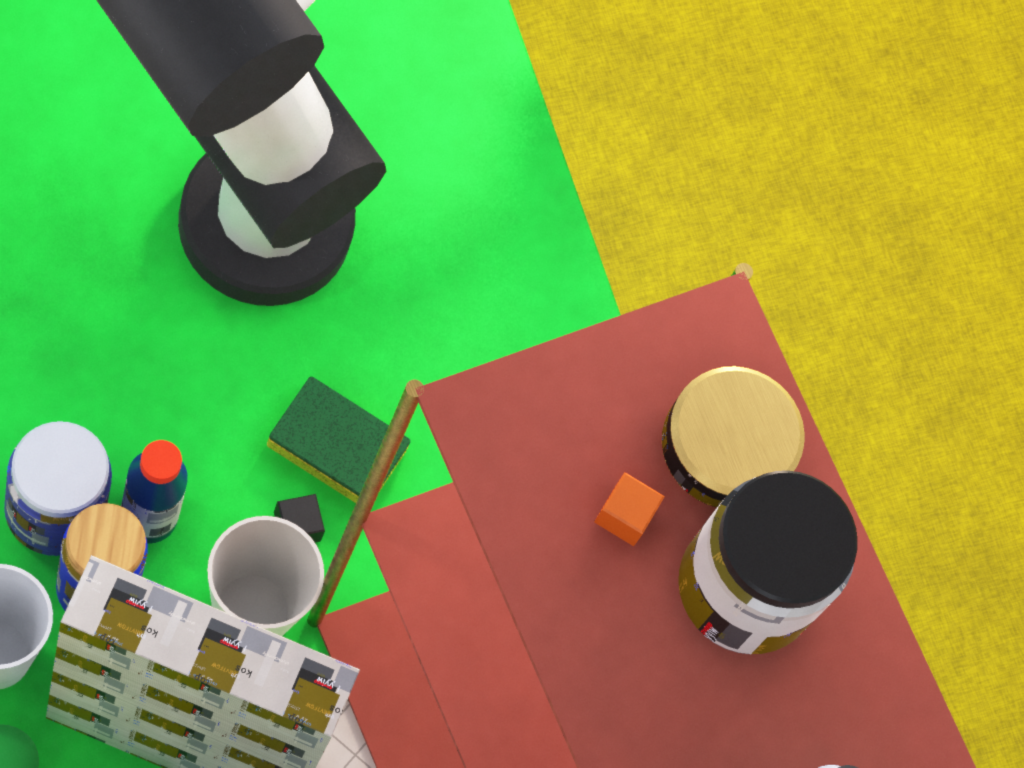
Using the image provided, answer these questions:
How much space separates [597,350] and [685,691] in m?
0.225

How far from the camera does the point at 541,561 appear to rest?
198.1cm

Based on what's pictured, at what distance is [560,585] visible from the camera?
1978 millimetres

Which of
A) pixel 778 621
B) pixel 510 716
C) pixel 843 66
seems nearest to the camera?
pixel 778 621

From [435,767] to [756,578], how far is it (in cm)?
66.2

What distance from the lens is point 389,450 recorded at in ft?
6.896

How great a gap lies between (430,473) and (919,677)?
66.4 centimetres

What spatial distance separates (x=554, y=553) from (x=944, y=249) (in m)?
1.498

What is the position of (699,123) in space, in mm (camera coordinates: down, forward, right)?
(-274, 3398, 197)

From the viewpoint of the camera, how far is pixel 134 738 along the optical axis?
2405 mm

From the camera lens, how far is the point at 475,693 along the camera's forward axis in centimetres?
222.9

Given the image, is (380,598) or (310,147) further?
(380,598)

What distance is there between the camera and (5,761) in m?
2.380

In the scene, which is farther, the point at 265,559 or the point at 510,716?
the point at 265,559

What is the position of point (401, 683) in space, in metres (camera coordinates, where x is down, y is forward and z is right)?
(0.232, 2.504, -0.086)

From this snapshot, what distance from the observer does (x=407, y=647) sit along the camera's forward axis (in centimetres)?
251.4

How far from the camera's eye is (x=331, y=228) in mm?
2588
